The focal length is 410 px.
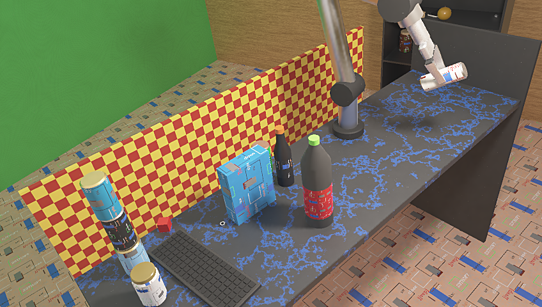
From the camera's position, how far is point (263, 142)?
145.5 cm

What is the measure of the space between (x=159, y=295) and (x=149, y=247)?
22.6cm

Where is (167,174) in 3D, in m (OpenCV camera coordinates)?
(-0.431, 0.087, 1.696)

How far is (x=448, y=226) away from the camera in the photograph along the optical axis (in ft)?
7.62

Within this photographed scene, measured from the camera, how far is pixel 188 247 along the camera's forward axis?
1238mm

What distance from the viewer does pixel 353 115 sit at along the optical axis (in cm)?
157.6

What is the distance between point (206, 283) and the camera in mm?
1124

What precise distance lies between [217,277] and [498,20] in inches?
90.49

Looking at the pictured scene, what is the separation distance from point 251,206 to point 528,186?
2.02 metres

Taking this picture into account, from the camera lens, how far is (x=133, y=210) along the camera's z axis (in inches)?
65.11

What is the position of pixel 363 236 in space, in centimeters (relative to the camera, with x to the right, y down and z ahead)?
(27.5, 24.8, 121.1)

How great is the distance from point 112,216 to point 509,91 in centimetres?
161.5

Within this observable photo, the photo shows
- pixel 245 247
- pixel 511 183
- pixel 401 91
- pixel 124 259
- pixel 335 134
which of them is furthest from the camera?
pixel 511 183

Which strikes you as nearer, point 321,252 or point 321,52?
point 321,252

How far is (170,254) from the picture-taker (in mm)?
1223

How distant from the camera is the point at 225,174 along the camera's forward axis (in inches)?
46.89

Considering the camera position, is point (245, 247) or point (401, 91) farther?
point (401, 91)
